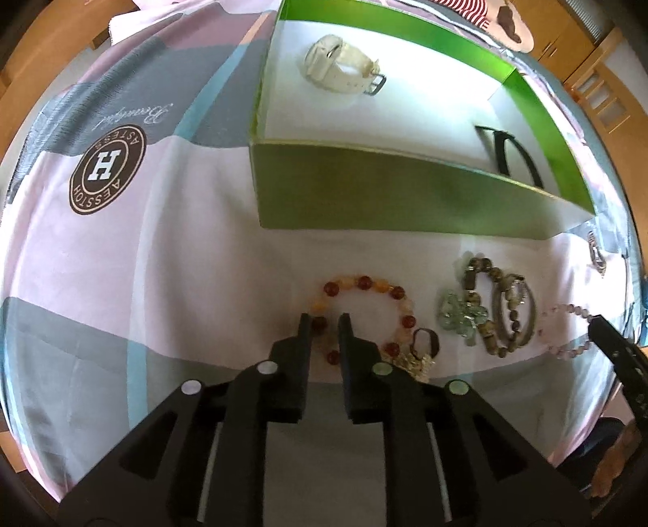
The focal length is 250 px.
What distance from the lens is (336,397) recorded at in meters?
0.12

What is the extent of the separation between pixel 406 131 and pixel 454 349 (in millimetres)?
167

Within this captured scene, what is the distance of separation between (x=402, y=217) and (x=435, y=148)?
9.8cm

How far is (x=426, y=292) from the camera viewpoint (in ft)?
0.47

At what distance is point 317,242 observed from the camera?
139mm

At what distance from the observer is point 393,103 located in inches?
7.23

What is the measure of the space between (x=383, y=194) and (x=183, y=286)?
112mm

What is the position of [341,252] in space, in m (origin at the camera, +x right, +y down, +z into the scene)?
(0.010, -0.003, 0.140)

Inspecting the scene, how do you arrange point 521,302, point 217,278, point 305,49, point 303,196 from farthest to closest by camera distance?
point 305,49
point 521,302
point 217,278
point 303,196

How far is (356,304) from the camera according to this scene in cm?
13.4

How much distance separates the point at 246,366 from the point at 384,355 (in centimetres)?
7.5

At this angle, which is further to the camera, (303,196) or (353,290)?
(353,290)

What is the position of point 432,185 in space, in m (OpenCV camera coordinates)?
(0.046, -0.030, 0.094)

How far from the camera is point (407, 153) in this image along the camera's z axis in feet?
0.25

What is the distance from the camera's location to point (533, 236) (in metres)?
0.17

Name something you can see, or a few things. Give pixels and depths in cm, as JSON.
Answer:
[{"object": "bedspread", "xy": [162, 283], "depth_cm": 11.6}]

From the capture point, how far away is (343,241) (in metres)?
0.14

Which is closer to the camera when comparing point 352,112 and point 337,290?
point 337,290
